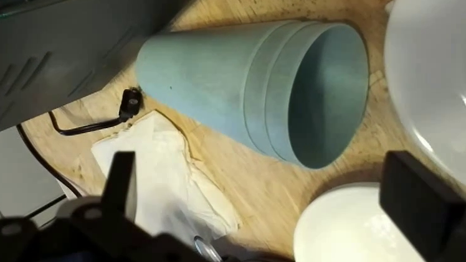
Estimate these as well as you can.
> What width must the gripper clear to close on the nested teal cups in cm? Use a full sentence.
Edge to edge, the nested teal cups spans 7.9 centimetres.
> What would a ruler say the nested teal cups is, lengthwise in cm? Use a full sentence.
Based on the photo, the length of the nested teal cups is estimated at 16.7 centimetres.
> The white bowl or the nested teal cups: which one is farther away from the camera? Use a full sentence.
Of the white bowl and the nested teal cups, the more distant from the viewpoint is the white bowl.
> What's the z-distance of the oven from the camera in cm? Use a full sentence.
Looking through the camera, the oven is about 27.9 centimetres away.
